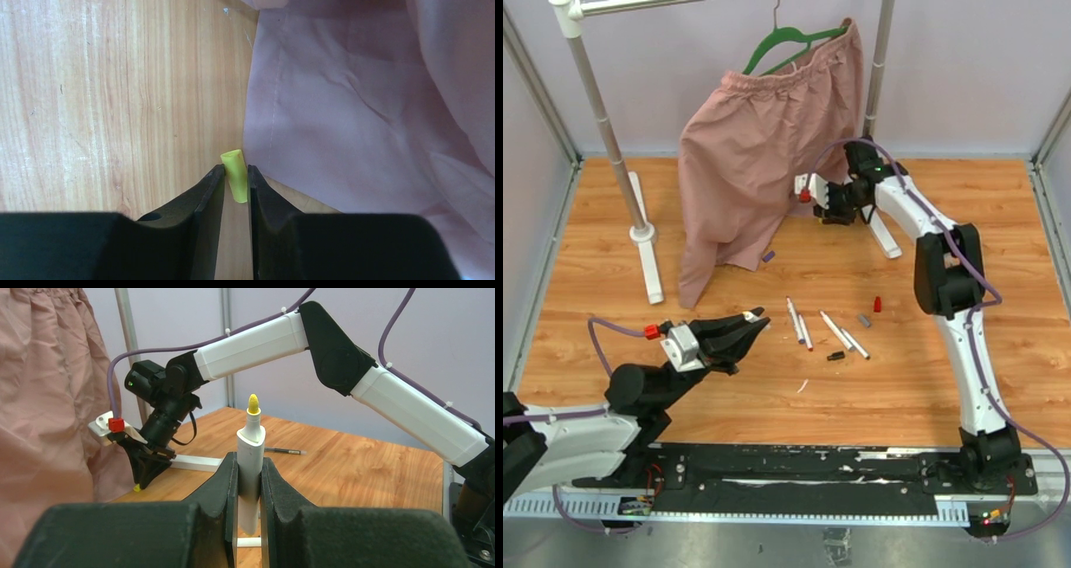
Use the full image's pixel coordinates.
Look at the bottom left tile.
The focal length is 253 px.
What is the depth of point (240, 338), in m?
0.38
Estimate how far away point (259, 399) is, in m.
0.96
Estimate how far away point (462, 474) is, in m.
0.36
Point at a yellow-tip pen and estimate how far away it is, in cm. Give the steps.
Pixel: (251, 443)
Edge pixels: (237, 464), (262, 464)
Size in the image = 262 - 237 = 25 px
True size ~ 1.1 cm
Distance = focal length * true size / size in the image = 253 * 1.1 / 25 = 11.1 cm
